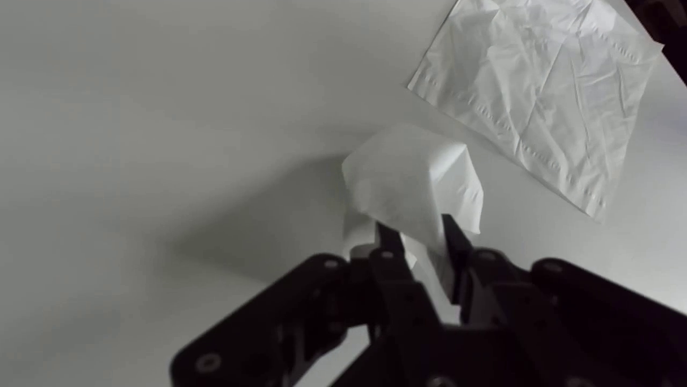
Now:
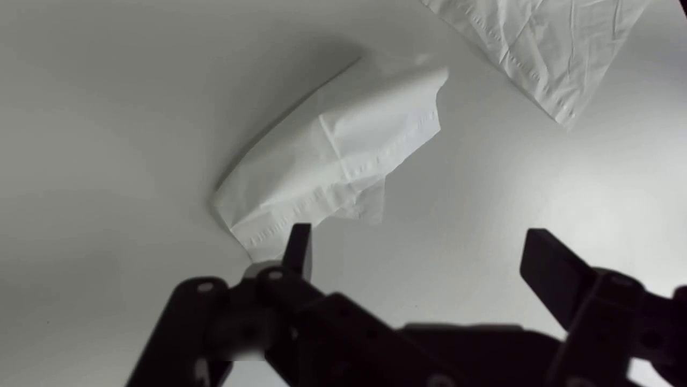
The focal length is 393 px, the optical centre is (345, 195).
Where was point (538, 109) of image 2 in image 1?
[566, 203]
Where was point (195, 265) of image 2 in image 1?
out of view
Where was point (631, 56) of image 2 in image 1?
[646, 132]
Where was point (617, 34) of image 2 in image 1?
[627, 111]
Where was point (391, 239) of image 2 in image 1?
out of view
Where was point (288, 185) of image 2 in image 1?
hidden
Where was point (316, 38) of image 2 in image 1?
[300, 148]
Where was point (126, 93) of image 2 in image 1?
[44, 246]
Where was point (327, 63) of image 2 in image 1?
[315, 176]
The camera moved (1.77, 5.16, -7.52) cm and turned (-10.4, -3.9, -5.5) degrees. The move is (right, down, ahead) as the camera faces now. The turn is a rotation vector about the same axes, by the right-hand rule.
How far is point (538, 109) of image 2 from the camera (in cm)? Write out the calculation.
In image 1: (566, 203)
Lens distortion: small
Corrected for the turn = (566, 203) rotated by (10.4, 3.9, 5.5) degrees = (606, 154)
Disparity in x = 606 - 538 = 68 px
Pixels from centre = 606 - 345 = 261 px
Depth = (focal length × move right - pixels from centre × move ahead) / disparity = (393 × 1.77 - 261 × (-7.52)) / 68 = (695.61 - (-1962.72)) / 68 = 2658.33 / 68 = 39.1 cm
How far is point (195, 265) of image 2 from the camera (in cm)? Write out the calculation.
In image 1: out of view, so can't triangulate
Estimated depth ≈ 31.8 cm
